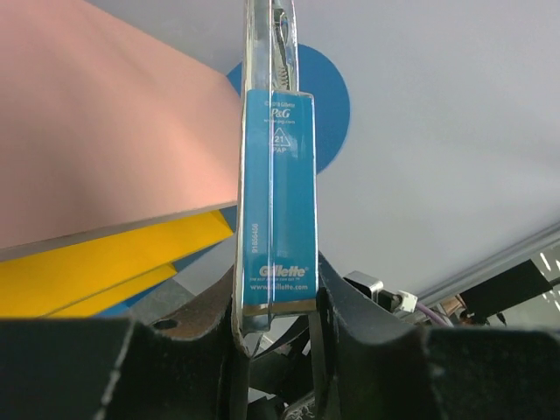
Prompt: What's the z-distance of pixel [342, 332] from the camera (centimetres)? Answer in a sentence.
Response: In camera coordinates, pixel [342, 332] has a depth of 6.4 cm.

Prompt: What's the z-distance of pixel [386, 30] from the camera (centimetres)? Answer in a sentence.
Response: In camera coordinates, pixel [386, 30] has a depth of 55.5 cm.

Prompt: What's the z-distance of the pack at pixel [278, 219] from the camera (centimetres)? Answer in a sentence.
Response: In camera coordinates, the pack at pixel [278, 219] has a depth of 9.7 cm.

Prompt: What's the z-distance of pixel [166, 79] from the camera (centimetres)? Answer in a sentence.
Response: In camera coordinates, pixel [166, 79] has a depth of 32.6 cm.

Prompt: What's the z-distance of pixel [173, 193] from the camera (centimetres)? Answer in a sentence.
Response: In camera coordinates, pixel [173, 193] has a depth of 22.9 cm.

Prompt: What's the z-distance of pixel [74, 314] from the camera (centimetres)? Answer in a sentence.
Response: In camera coordinates, pixel [74, 314] has a depth of 39.8 cm.

